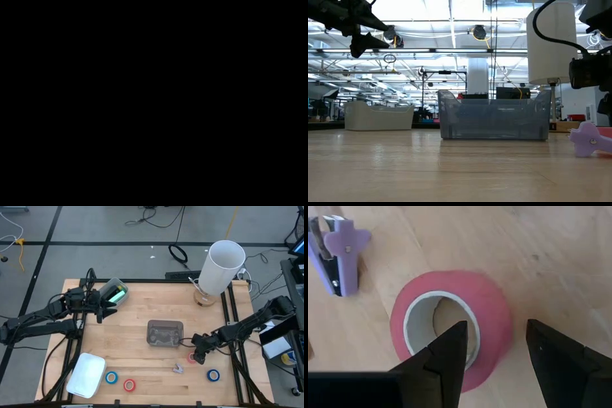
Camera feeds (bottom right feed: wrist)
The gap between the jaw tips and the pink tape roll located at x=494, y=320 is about 12 mm.
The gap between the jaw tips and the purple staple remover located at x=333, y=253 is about 113 mm.
